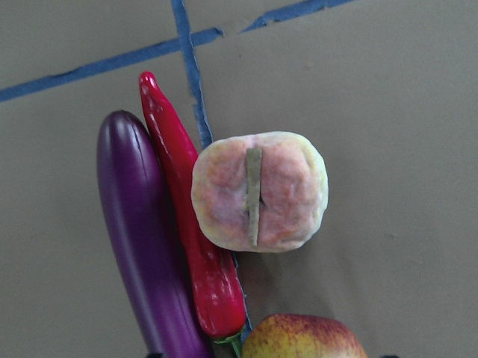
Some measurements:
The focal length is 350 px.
> Could you tell me how far apart the yellow-red fruit at (282, 335) and the pale pink-cream fruit at (294, 186) really are? Answer in cm.
8.3 cm
> How wide does the hand have to open to take the pale pink-cream fruit at (294, 186)? Answer in cm.
7.4 cm
> Between the pale pink-cream fruit at (294, 186) and the purple eggplant at (133, 189), which is at greater depth?
the purple eggplant
